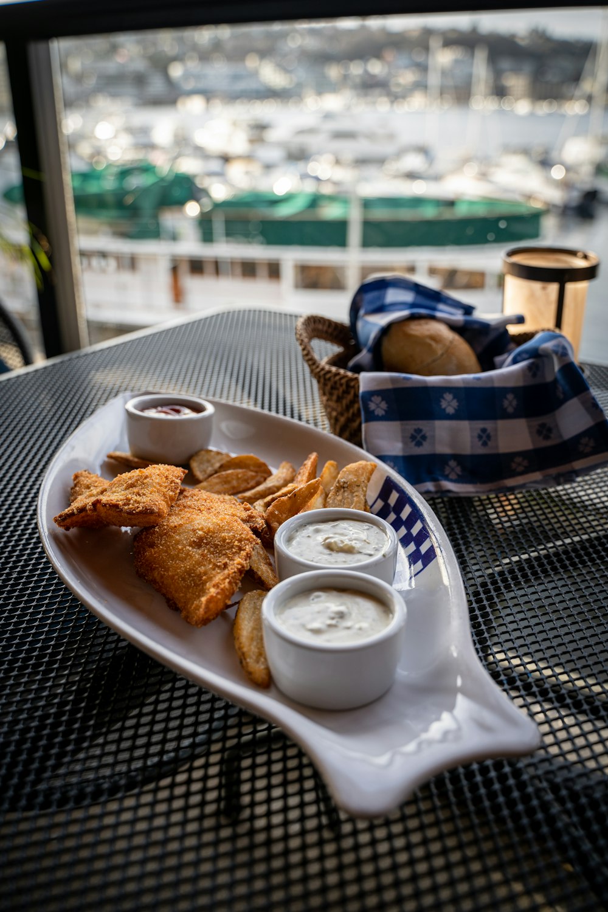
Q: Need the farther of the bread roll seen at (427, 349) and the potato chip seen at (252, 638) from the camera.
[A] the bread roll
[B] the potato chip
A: A
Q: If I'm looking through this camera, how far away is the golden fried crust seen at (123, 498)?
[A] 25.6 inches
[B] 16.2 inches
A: A
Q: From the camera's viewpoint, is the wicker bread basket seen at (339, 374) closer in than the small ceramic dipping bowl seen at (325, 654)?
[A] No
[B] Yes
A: A
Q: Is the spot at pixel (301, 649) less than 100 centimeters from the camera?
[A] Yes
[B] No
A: A
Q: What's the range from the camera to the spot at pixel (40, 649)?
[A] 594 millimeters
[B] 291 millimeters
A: A
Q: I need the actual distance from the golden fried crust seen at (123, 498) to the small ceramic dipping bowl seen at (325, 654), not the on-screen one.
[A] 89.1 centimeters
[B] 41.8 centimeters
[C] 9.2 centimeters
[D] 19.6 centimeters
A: D
